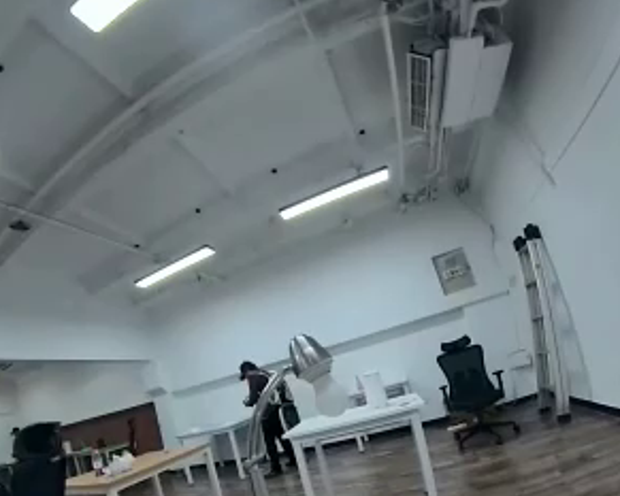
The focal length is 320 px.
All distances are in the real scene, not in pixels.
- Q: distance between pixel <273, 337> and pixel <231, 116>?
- 3.16 m
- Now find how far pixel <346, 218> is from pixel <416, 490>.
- 3.68 m
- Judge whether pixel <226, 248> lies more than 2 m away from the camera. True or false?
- True
